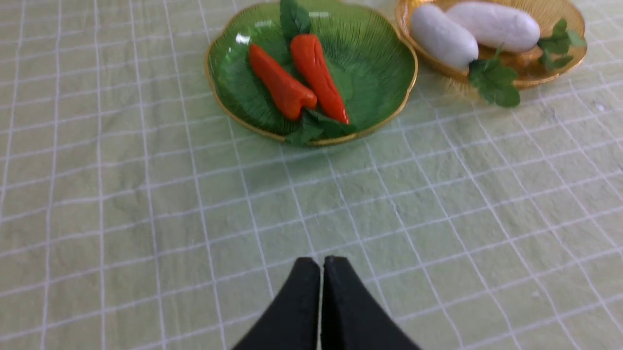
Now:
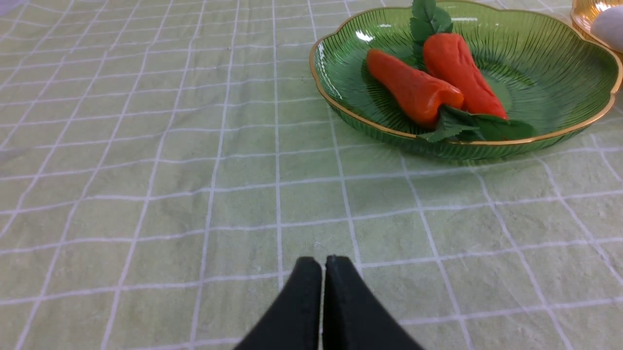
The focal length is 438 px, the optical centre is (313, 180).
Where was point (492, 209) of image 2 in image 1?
[335, 180]
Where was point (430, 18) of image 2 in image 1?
[294, 17]
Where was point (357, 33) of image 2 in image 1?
[240, 30]
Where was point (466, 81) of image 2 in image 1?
[319, 83]
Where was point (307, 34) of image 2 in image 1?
[197, 20]
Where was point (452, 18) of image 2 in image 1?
[311, 14]
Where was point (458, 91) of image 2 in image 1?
[312, 96]
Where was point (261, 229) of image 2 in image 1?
[189, 212]
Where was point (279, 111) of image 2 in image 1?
[186, 109]
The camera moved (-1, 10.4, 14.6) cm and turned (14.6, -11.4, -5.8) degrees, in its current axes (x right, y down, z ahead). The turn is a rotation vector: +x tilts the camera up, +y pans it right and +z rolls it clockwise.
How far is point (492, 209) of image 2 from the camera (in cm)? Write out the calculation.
In image 1: (335, 180)
Lens distortion: small
With the camera's turn undone = (335, 180) rotated by (-14.6, 11.4, 5.8) degrees = (421, 303)
Disparity in y = 303 - 209 = 94 px
Pixels from centre = 303 - 180 = 123 px
Depth = (focal length × move down - pixels from centre × move ahead) / disparity = (438 × 10.4 - 123 × 14.6) / 94 = (4555.2 - 1795.8) / 94 = 2759.4 / 94 = 29.4 cm
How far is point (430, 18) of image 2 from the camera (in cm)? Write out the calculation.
In image 1: (294, 17)
Lens distortion: small
With the camera's turn undone = (294, 17) rotated by (-14.6, 11.4, 5.8) degrees = (391, 137)
Disparity in y = 137 - 18 = 119 px
Pixels from centre = 137 - 180 = -43 px
Depth = (focal length × move down - pixels from centre × move ahead) / disparity = (438 × 10.4 - (-43) × 14.6) / 119 = (4555.2 - (-627.8)) / 119 = 5183 / 119 = 43.6 cm
